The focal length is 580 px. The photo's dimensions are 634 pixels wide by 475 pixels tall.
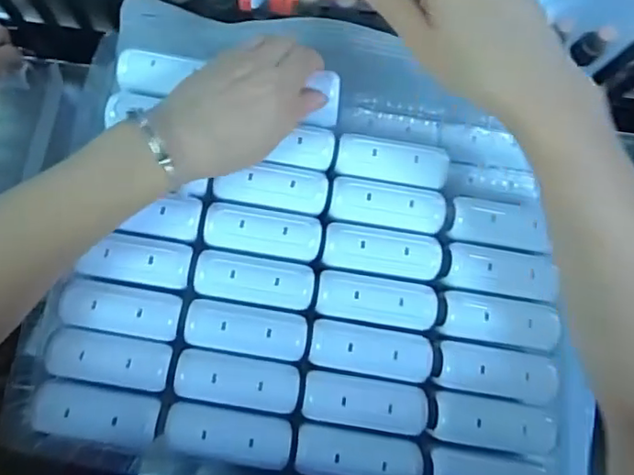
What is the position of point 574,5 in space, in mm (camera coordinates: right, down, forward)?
(555, -505, 1241)

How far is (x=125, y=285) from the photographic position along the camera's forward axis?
36.1cm

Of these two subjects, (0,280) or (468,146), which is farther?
(468,146)

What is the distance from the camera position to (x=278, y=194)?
38.7 cm

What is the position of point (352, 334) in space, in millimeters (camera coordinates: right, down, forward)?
(21, 59, 377)

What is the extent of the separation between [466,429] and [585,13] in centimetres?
116.7

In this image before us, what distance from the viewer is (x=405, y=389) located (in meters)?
0.374

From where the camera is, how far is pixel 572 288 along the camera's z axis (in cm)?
32.8

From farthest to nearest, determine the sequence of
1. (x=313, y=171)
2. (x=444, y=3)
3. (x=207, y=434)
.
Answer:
(x=313, y=171)
(x=207, y=434)
(x=444, y=3)

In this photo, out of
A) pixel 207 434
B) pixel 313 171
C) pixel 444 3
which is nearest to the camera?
pixel 444 3

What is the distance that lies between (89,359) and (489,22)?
29.3 cm

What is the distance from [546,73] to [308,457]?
252 millimetres

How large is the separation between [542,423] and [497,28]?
23.7cm

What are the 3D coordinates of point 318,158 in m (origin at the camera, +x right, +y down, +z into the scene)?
(0.001, -0.055, 0.392)

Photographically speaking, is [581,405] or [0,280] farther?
[581,405]

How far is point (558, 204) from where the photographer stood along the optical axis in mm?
304

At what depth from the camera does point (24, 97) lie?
62.0 cm

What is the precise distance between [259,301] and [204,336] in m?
0.040

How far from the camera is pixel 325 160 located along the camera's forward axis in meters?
0.393

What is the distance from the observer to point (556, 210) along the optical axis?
1.010ft

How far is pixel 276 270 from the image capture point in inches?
14.86
